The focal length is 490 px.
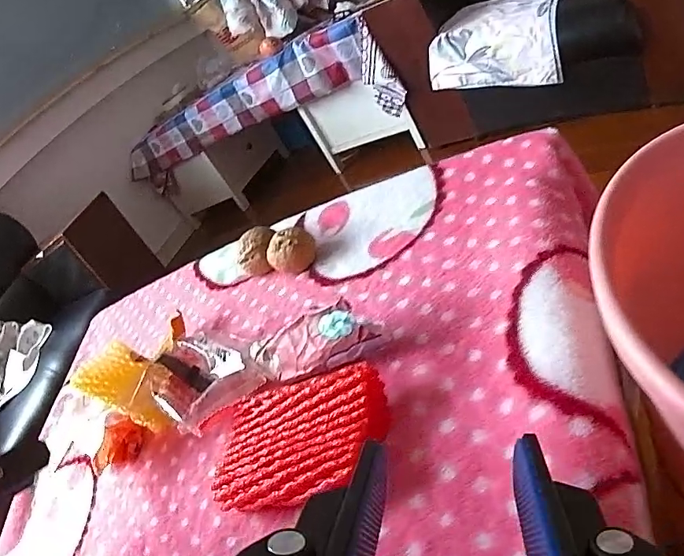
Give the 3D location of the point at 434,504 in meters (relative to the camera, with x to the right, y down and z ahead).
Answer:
(0.032, 0.085, 0.167)

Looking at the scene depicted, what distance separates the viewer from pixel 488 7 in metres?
1.286

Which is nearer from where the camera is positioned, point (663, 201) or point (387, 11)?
point (663, 201)

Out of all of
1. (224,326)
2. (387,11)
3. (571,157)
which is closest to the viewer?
(571,157)

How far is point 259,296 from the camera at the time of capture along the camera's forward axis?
35.9 cm

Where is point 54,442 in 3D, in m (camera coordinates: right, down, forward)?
(-0.292, 0.146, 0.397)

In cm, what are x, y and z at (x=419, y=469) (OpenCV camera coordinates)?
(2.9, 7.7, 18.2)

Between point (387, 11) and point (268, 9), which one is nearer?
point (387, 11)

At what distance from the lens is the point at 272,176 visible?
227.1 centimetres

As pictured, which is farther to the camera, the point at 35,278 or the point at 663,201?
the point at 35,278

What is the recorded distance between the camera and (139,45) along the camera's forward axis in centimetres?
206.4

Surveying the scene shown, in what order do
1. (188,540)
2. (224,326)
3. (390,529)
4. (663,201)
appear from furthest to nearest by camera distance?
(224,326) → (188,540) → (663,201) → (390,529)

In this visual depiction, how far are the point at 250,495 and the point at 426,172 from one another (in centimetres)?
24.3

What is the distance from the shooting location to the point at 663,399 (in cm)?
11.3

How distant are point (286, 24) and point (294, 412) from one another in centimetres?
175.3

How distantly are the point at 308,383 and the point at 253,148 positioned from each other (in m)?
2.117

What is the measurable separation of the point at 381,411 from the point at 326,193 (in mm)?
1620

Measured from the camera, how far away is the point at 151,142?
78.15 inches

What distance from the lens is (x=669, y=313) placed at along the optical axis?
22.4cm

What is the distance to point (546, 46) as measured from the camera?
3.607 ft

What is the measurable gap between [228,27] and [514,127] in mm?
1137

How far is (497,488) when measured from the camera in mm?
156

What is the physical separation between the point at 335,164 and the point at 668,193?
1671 mm
